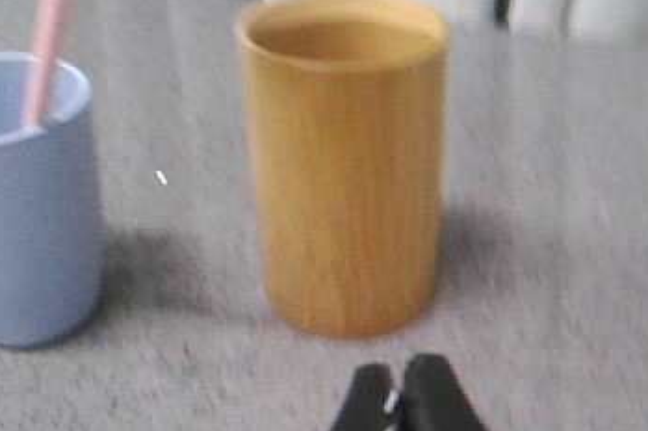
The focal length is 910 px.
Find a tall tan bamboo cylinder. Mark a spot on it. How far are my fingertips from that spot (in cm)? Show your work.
Where the fingertips would meet: pixel (422, 430), depth ≈ 11.7 cm
Tall tan bamboo cylinder: pixel (333, 233), depth ≈ 35.9 cm
Forward = object depth − fingertip depth = 35.9 − 11.7 = 24.2 cm
Right of the fingertips ≈ -2.9 cm
Down from the fingertips ≈ -1.1 cm
Straight-line distance = √(forward² + right² + down²) = √(24.2² + (-2.9)² + (-1.1)²) = 24.4 cm
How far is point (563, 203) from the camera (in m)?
0.490
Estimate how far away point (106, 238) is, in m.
0.451
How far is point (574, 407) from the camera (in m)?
0.363
